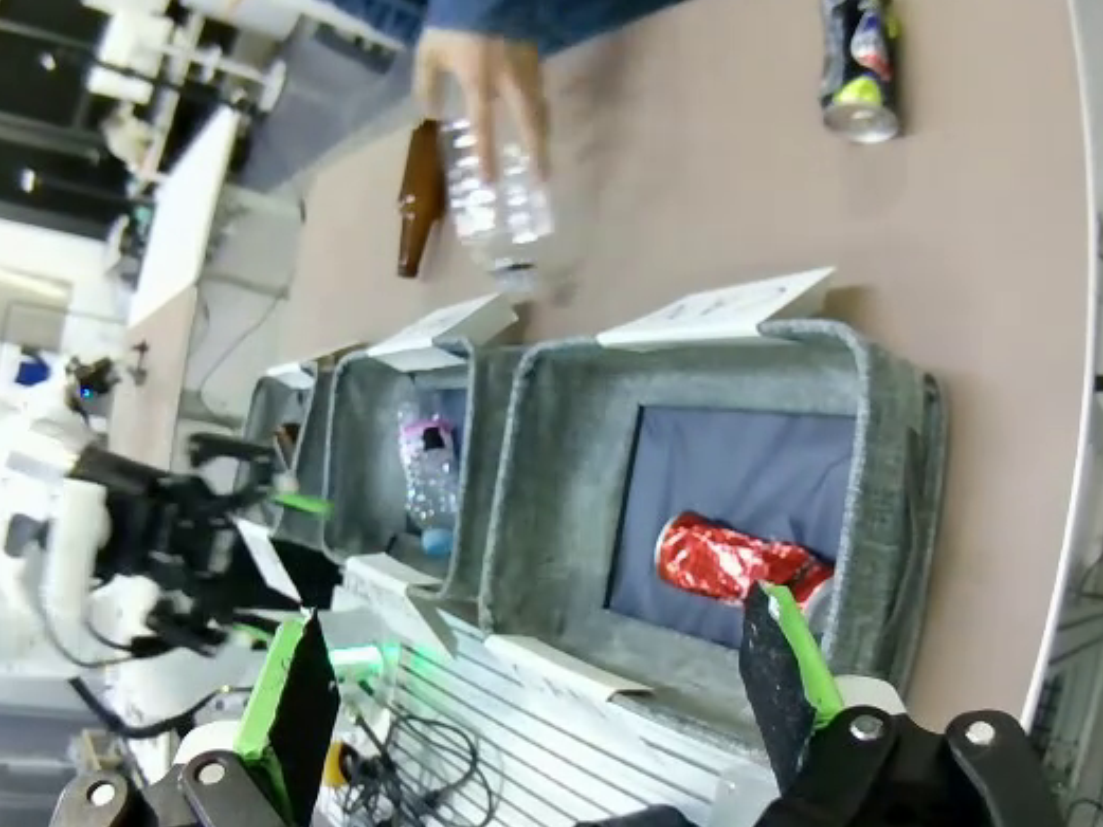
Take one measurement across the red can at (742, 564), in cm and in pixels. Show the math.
True size ≈ 4.3 cm
Edge pixels: (730, 603), (751, 536)
Size in pixels = √((751 - 730)² + (603 - 536)²) = 70 px
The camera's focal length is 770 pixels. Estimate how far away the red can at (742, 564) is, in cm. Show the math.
Depth = focal length · true size / size in pixels = 770 · 4.3 / 70 = 47.3 cm
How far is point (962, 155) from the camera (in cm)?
39.4
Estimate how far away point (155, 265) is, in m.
2.48
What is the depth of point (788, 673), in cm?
11.9
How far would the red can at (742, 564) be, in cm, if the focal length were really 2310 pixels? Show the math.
Depth = focal length · true size / size in pixels = 2310 · 4.3 / 70 = 141.9 cm
